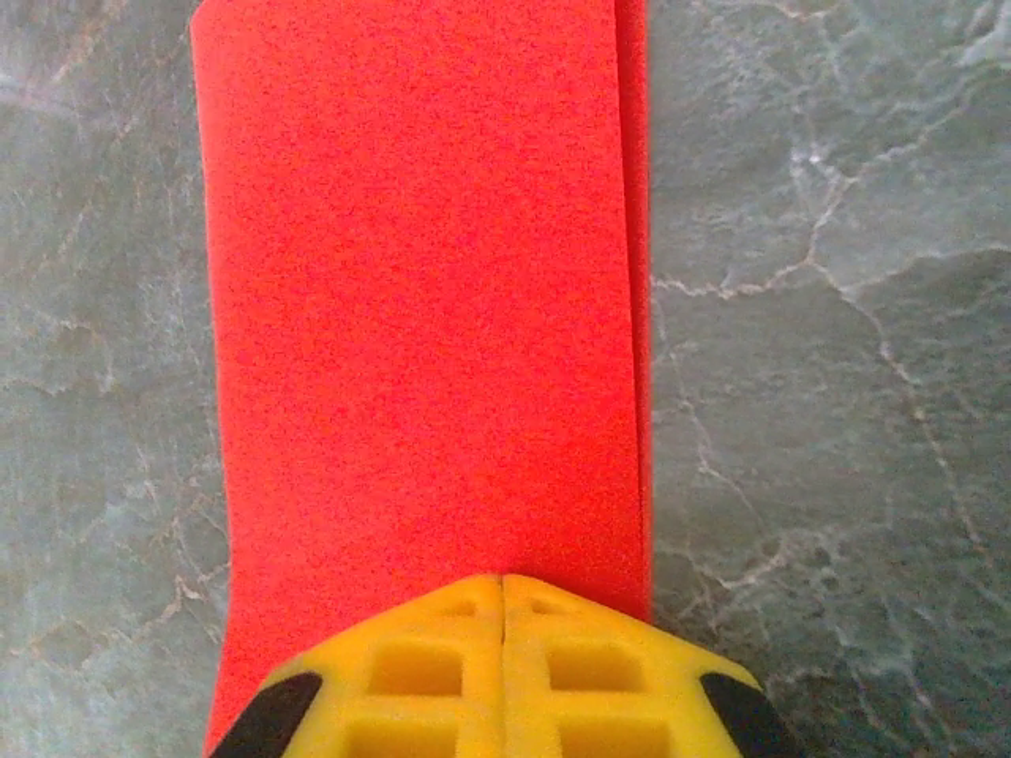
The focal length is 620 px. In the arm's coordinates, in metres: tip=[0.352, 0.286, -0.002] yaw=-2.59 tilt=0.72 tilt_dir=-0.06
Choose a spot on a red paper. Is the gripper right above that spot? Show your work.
Red paper: pixel (427, 166)
Going straight down, the gripper lands at: (514, 606)
Offset right in the image ≈ -0.012 m
Offset up in the image ≈ 0.066 m
Image right, in the arm's axes = (cos(yaw), sin(yaw)) = (cos(-2.59), sin(-2.59)) = (-0.852, -0.524)
Image up, in the arm's axes = (-sin(yaw), cos(yaw)) = (0.524, -0.852)
Move = offset right × image right + offset up × image up = -0.012 × (-0.852, -0.524) + 0.066 × (0.524, -0.852) = (0.045, -0.050) m
New position = tip + move = (0.352, 0.286) + (0.045, -0.050) = (0.397, 0.236) m
Distance to move = √(0.045² + (-0.050)²) = 0.067 m
Lined up (within 0.02 m)? 0.067 ≥ 0.02, so no
